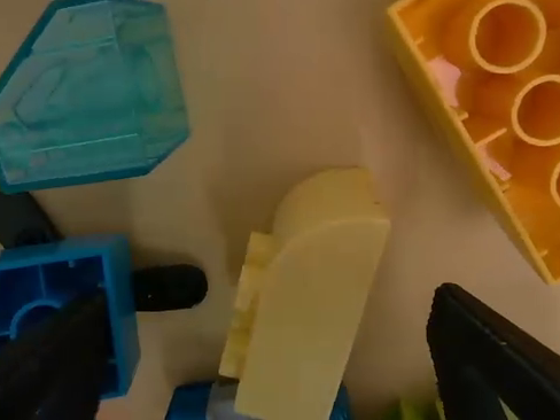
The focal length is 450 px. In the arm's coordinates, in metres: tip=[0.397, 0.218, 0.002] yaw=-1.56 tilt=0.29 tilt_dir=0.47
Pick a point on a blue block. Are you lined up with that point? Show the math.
Blue block: at (9, 293)
Spot straight below the gripper: (272, 311)
Gap right in the picture ≈ -0.064 m
Gap up in the picture ≈ -0.002 m
Picture right, in the arm's axes = (cos(yaw), sin(yaw)) = (cos(-1.56), sin(-1.56)) = (0.011, -1.000)
Picture up, in the arm's axes = (-sin(yaw), cos(yaw)) = (1.000, 0.011)
Move = gap right × picture right + gap up × picture up = -0.064 × (0.011, -1.000) + (-0.002) × (1.000, 0.011) = (-0.003, 0.064) m
Target = tip + move = (0.397, 0.218) + (-0.003, 0.064) = (0.394, 0.282) m
Distance to move = √((-0.003)² + 0.064²) = 0.064 m
Lined up (within 0.02 m)? 0.064 ≥ 0.02, so no
